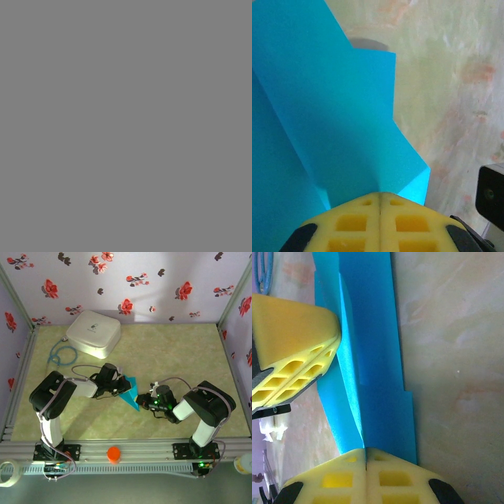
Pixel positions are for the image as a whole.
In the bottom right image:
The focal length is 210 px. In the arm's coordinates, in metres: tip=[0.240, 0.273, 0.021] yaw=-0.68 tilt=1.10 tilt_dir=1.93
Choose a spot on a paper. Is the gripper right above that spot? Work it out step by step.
Paper: at (371, 357)
Spot straight below the gripper: (387, 453)
Offset right in the picture ≈ 0.001 m
Offset up in the picture ≈ 0.046 m
Picture right, in the arm's axes = (cos(yaw), sin(yaw)) = (cos(-0.68), sin(-0.68)) = (0.778, -0.629)
Picture up, in the arm's axes = (-sin(yaw), cos(yaw)) = (0.629, 0.778)
Move = offset right · picture right + offset up · picture up = 0.001 · (0.778, -0.629) + 0.046 · (0.629, 0.778) = (0.030, 0.035) m
Goal = tip + move = (0.240, 0.273) + (0.030, 0.035) = (0.270, 0.308) m
Length of the move = √(0.030² + 0.035²) = 0.046 m
Lined up (within 0.02 m)? 0.046 ≥ 0.02, so no
